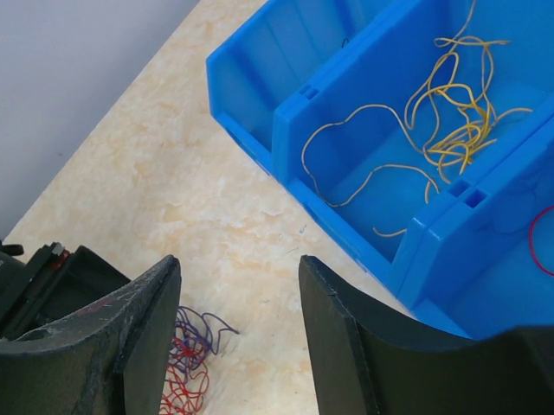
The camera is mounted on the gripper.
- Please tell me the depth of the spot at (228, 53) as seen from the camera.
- 40.6 centimeters
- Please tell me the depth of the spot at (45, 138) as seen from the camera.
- 66.8 centimeters
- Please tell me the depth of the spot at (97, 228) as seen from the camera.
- 53.5 centimeters
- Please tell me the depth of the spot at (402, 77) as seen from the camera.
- 34.9 centimeters
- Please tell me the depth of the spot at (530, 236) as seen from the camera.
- 29.2 centimeters
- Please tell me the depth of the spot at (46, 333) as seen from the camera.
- 7.1 centimeters
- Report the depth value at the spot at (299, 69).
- 46.7 centimeters
